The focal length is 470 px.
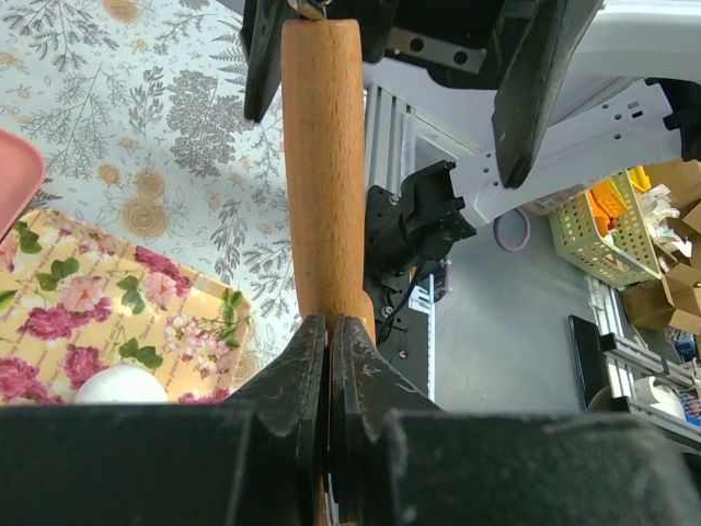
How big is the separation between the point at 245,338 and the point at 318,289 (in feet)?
1.047

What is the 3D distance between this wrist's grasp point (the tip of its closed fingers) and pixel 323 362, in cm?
4.5

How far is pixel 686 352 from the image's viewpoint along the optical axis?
9.729ft

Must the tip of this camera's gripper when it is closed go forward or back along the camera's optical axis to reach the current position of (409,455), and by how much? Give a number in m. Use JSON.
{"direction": "back", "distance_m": 0.118}

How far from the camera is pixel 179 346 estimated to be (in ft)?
1.377

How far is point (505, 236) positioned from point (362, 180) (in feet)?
2.311

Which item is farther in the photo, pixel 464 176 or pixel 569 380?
pixel 569 380

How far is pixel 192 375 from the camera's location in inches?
16.37

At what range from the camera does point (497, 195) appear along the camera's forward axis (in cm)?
47.4

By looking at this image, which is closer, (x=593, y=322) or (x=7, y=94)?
(x=7, y=94)

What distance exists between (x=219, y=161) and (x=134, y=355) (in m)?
0.243

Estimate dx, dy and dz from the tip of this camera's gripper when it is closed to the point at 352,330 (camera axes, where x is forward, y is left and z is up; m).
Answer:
(-0.025, -0.006, 0.003)

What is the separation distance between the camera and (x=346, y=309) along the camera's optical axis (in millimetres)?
149

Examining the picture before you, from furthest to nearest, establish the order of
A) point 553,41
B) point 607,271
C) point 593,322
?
1. point 607,271
2. point 593,322
3. point 553,41

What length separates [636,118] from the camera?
15.54 inches

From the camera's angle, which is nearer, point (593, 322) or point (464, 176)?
point (464, 176)

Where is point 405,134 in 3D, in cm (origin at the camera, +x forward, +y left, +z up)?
(75.8, -8.8, 20.6)

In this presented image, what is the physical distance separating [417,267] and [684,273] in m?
2.999

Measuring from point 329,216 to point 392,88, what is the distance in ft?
2.300

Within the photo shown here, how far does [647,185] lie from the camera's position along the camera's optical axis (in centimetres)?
301.3

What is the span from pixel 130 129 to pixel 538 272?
65.2 cm

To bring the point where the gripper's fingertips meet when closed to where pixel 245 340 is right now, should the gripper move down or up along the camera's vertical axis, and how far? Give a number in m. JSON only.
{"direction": "down", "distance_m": 0.053}

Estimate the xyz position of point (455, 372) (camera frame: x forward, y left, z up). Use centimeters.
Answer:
(59.7, -13.2, -13.8)

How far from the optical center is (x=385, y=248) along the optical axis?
569mm

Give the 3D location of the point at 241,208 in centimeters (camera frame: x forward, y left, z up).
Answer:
(52.6, 12.2, 6.1)

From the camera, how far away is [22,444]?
31 mm

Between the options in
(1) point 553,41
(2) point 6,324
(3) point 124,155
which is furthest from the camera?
(3) point 124,155
